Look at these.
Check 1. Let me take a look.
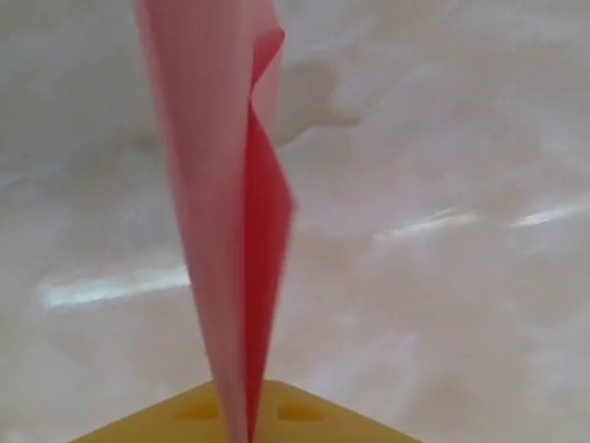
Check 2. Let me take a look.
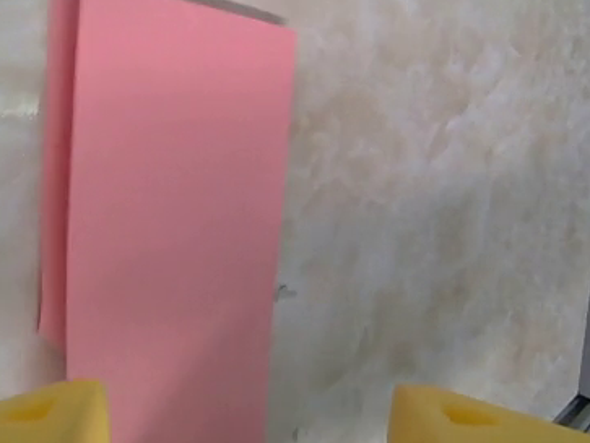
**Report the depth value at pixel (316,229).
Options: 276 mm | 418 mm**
276 mm

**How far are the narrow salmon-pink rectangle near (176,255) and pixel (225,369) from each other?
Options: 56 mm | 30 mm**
56 mm

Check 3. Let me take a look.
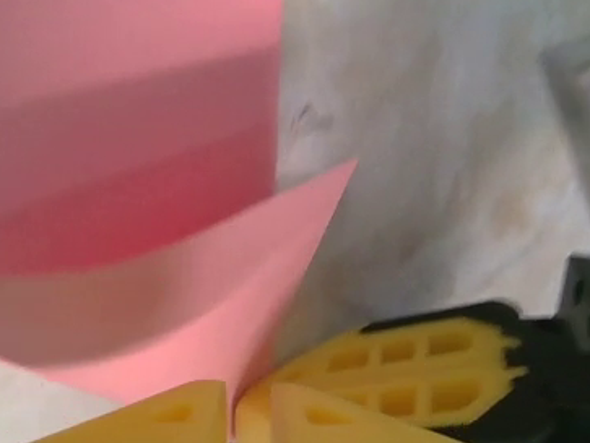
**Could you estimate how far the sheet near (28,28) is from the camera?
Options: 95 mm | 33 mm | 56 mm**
95 mm

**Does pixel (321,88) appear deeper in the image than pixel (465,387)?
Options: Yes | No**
Yes

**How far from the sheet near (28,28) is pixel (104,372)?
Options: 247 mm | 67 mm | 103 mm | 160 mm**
67 mm

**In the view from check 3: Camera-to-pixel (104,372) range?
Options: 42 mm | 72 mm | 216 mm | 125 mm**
125 mm

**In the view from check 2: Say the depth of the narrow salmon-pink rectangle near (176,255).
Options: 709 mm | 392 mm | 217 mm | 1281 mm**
217 mm

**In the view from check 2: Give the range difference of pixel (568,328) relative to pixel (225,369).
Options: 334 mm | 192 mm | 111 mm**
334 mm

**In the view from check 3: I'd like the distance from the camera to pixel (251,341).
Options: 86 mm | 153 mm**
153 mm

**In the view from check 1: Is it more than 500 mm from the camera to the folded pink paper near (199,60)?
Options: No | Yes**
No

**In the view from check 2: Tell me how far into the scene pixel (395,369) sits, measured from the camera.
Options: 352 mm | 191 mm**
352 mm

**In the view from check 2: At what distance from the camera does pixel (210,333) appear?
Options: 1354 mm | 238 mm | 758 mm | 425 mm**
238 mm

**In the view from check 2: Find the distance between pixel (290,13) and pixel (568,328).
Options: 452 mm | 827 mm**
452 mm

